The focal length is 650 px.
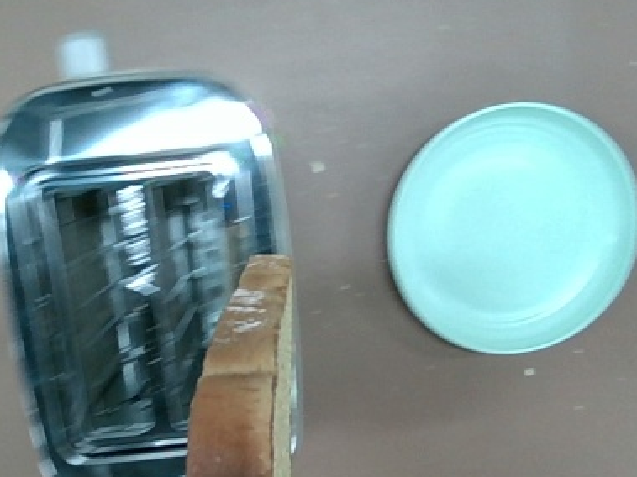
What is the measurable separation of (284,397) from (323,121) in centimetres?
37.3

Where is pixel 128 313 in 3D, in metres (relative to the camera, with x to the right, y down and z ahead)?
(-0.105, 0.041, 0.350)

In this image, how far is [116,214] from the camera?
13.37 inches

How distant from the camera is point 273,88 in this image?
1.707ft

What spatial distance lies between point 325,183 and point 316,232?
0.130 feet

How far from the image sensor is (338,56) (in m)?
0.523

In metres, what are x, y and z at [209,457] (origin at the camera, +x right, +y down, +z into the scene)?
(-0.023, 0.047, 0.134)

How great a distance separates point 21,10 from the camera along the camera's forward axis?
1.628 feet

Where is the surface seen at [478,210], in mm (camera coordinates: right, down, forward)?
(128, -21, 541)

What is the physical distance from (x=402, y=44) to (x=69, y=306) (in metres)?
0.329

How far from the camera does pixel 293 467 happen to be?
1.817ft

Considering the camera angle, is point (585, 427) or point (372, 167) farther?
point (585, 427)

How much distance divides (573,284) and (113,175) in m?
0.389

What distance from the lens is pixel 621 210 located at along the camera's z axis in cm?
53.8

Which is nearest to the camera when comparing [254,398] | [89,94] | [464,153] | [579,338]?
[254,398]

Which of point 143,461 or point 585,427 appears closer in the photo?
point 143,461

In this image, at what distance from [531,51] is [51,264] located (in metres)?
0.399

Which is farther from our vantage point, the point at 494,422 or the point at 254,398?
the point at 494,422

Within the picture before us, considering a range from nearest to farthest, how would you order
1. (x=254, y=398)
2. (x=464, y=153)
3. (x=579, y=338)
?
(x=254, y=398), (x=464, y=153), (x=579, y=338)

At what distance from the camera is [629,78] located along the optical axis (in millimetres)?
546

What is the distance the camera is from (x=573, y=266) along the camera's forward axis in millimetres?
550

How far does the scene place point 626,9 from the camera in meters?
0.541

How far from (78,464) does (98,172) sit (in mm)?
162
